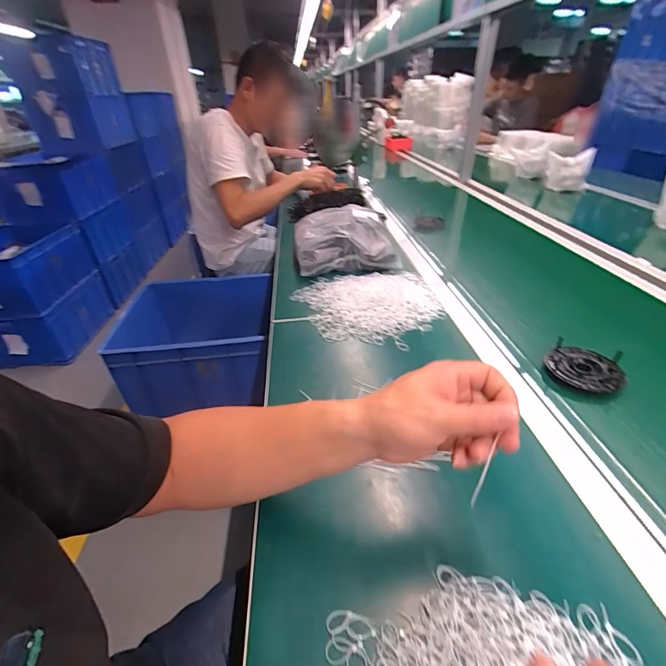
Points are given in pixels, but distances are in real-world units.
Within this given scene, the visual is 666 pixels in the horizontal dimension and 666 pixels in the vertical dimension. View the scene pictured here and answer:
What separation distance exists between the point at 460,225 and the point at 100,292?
1872 mm

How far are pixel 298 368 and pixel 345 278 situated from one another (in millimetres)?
292

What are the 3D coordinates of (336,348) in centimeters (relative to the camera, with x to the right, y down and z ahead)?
(0.7, 2.7, 61.5)

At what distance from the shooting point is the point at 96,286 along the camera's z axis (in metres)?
1.901

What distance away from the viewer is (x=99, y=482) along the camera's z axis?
264 millimetres

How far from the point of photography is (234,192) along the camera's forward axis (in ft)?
3.579

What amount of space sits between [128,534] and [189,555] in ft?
0.347

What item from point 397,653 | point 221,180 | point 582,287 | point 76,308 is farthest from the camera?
point 76,308

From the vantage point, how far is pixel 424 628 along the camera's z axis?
0.287 meters

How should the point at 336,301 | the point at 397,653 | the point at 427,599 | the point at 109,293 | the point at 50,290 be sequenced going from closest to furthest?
the point at 397,653 < the point at 427,599 < the point at 336,301 < the point at 50,290 < the point at 109,293

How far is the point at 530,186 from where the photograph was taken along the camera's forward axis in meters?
1.717

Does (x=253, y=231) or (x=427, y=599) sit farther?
(x=253, y=231)

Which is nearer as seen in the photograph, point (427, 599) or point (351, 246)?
point (427, 599)

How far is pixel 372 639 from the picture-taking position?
28.5 centimetres

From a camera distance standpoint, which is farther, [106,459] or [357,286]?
[357,286]

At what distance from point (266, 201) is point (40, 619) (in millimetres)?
1118

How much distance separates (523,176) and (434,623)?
1.937 metres

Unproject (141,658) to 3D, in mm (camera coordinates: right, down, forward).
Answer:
(-224, 382, 413)

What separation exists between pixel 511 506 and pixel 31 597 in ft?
1.304

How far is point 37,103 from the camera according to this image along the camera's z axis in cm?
174.9

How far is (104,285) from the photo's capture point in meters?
1.948

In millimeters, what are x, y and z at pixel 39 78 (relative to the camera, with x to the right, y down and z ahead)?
(-1348, -1167, 1614)

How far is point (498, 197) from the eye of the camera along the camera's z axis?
1.483 m
